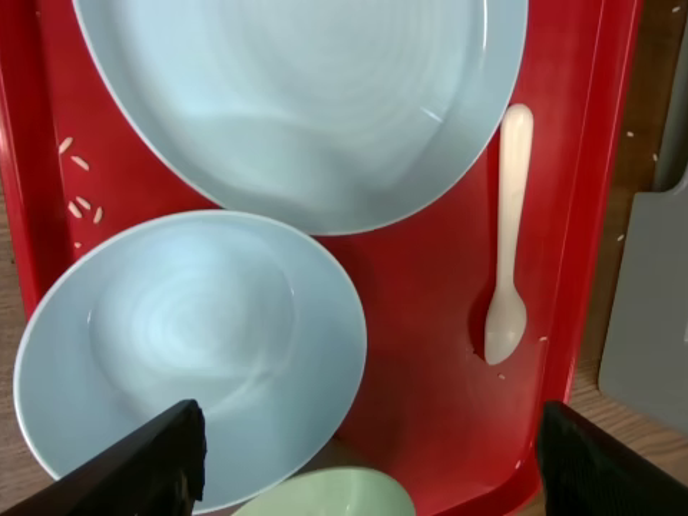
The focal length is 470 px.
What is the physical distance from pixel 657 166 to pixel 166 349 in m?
0.335

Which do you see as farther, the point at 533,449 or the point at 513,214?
the point at 533,449

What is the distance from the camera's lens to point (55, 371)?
161 millimetres

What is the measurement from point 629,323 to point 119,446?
1.165 ft

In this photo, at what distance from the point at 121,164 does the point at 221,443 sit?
125mm

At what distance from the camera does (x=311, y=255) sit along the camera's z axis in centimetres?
18.1

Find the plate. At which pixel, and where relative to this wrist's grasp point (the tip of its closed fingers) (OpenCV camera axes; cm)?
(304, 101), offset (-2.2, -10.1, 10.7)

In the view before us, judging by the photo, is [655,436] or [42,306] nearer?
[42,306]

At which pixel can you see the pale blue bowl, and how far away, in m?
(189,351), 0.210 m

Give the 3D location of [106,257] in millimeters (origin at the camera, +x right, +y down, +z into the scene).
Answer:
(-76, 0, 153)

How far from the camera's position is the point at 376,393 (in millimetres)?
263

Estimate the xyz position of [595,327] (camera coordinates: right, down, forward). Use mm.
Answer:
(190, 53, 338)

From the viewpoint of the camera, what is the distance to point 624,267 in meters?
0.329

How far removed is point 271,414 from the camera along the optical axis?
214 mm

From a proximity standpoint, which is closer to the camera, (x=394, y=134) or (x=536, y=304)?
(x=394, y=134)

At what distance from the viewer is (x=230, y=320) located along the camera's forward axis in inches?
8.36

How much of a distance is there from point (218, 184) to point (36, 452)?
0.352 feet

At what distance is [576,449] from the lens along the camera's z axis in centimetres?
7.5

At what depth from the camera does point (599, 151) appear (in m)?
0.272
